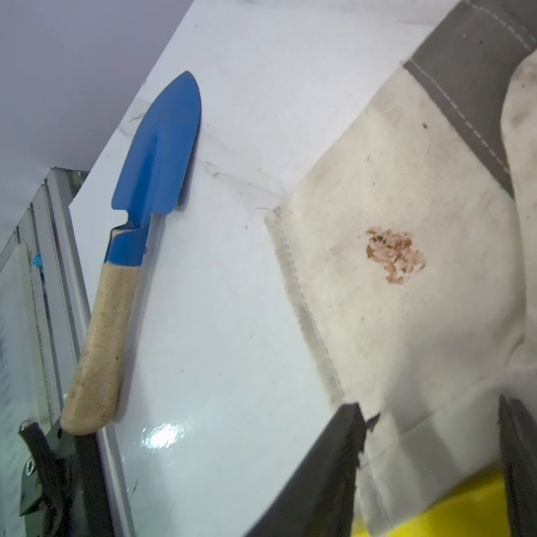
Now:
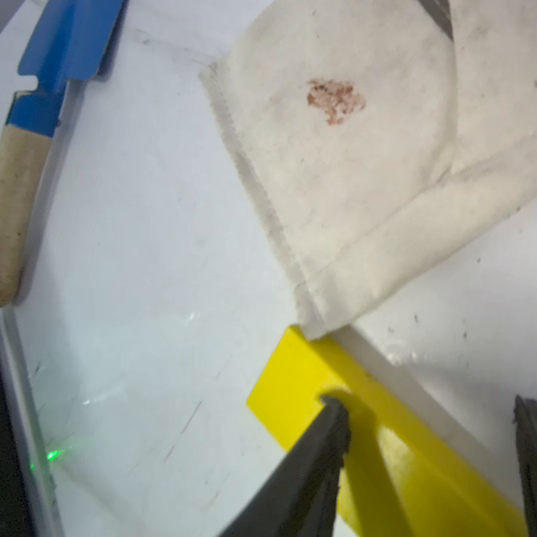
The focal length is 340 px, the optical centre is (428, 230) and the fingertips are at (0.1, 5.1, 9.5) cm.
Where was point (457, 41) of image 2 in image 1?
[521, 208]
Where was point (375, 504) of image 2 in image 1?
out of view
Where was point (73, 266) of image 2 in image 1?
[162, 390]
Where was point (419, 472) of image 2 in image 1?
out of view
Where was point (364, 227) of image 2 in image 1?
[429, 406]
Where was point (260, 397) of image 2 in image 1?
out of view
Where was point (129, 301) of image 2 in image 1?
[210, 435]
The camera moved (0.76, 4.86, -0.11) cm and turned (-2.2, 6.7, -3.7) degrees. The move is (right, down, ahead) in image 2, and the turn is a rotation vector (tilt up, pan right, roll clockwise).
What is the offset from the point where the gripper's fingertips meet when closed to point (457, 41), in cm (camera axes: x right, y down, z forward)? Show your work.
Same point in image 1: (521, 208)
Lens distortion: small
With the camera's turn undone = (521, 208) rotated by (2.2, -6.7, 3.7) degrees = (481, 200)
Shift in y = 200 - 41 = 159 px
Pixels from centre = 200 - 230 = -30 px
Depth = (focal length × move down - pixels from centre × move ahead) / shift = (340 × 4.86 - (-30) × (-0.11)) / 159 = (1652.4 - 3.3) / 159 = 1649.1 / 159 = 10.4 cm
Right of the camera ≈ 0.9 cm
Down from the camera ≈ -5.4 cm
From the fingertips = (right, down, depth) - fingertips = (0.9, -5.4, 10.4) - (0.1, 5.1, 9.5) = (0.8, -10.5, 0.9) cm
Would the fingertips close on that exact spot? no
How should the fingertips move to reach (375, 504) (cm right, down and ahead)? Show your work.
Same point in image 1: out of view, so can't triangulate
Depth ≈ 9.4 cm
Right of the camera ≈ -1.5 cm
Down from the camera ≈ 7.1 cm
From the fingertips = (right, down, depth) - fingertips = (-1.5, 7.1, 9.4) - (0.1, 5.1, 9.5) = (-1.6, 2.0, -0.1) cm
Would the fingertips close on that exact spot? maybe
